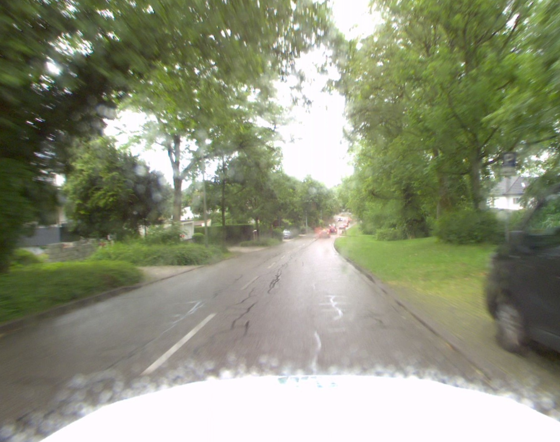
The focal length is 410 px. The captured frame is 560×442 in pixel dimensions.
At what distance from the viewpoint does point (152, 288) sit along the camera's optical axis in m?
12.3

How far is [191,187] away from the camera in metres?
32.7

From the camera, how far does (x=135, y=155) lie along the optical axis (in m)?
31.4

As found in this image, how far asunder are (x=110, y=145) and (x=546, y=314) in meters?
25.2

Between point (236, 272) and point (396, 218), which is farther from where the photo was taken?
point (396, 218)

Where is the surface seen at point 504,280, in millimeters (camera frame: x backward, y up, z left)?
(-4590, -692, -2624)

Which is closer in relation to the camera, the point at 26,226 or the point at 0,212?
the point at 0,212

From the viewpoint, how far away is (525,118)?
8723 mm

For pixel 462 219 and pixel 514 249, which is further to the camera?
pixel 462 219

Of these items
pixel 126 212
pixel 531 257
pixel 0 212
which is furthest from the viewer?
pixel 126 212

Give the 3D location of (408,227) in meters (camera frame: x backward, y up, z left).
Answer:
(-36.36, -0.56, -11.73)

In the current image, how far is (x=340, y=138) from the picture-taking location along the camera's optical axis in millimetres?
22240

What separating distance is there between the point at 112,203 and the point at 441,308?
22.9 meters

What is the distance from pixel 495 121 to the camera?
9.46 m

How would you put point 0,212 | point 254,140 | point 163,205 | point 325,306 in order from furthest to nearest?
point 163,205, point 254,140, point 0,212, point 325,306

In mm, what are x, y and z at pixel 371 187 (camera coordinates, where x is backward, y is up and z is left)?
(-40063, 3348, -9222)

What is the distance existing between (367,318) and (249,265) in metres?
12.1

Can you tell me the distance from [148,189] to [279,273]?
1838 cm

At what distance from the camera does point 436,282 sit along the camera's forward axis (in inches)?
398

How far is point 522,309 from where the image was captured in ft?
13.8

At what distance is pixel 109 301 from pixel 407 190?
31.1 meters

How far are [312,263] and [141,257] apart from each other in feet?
27.9

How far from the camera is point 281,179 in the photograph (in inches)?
1821
